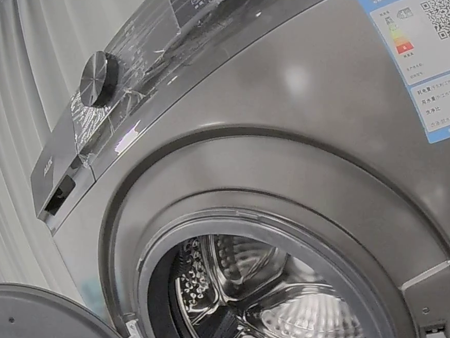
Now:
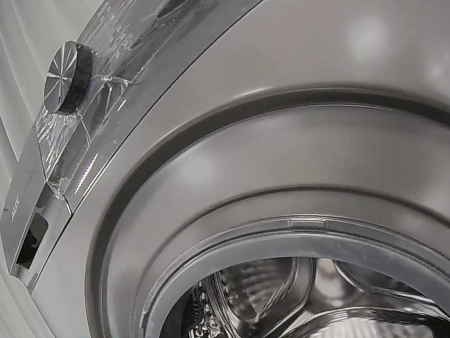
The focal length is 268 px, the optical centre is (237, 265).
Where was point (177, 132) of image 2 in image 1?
[175, 139]
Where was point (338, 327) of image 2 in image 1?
[307, 299]
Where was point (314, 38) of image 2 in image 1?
[271, 90]
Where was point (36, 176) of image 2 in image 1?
[69, 148]
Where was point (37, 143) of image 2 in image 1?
[71, 121]
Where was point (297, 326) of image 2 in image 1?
[272, 293]
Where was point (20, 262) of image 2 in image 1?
[47, 210]
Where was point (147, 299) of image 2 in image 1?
[144, 249]
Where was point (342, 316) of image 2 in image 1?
[311, 290]
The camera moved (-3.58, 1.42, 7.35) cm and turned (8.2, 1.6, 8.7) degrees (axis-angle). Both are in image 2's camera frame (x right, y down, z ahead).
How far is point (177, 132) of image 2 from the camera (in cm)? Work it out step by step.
Match in image 1: (175, 139)
Lens distortion: too large to triangulate
Depth by eye ≈ 15.1 cm
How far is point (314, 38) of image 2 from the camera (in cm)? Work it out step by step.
Match in image 1: (271, 90)
Lens distortion: too large to triangulate
Depth by eye ≈ 10.4 cm
